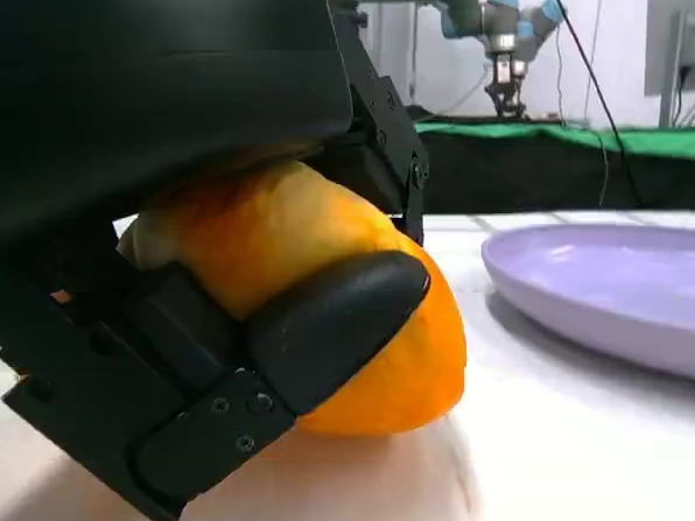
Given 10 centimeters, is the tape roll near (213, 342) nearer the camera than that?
This image doesn't seem to have a tape roll in it.
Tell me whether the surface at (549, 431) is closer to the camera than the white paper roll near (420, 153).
The camera can't see the white paper roll from here.
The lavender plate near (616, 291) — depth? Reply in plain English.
Along the camera's viewing axis, the lavender plate near (616, 291) is 26 centimeters out.
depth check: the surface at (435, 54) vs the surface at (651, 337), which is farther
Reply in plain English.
From the camera's viewpoint, the farther of the surface at (435, 54) and the surface at (651, 337) is the surface at (435, 54).
